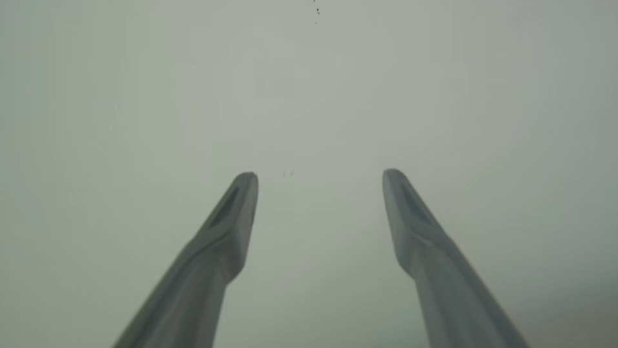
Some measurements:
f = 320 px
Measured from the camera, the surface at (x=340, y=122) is 522 millimetres away.
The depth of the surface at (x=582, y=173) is 559 millimetres.
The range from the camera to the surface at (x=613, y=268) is 593 millimetres.
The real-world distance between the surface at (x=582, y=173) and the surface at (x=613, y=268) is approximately 224 millimetres.
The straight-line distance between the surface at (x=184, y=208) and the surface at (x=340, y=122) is 288 millimetres.
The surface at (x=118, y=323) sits 551 millimetres from the camera.
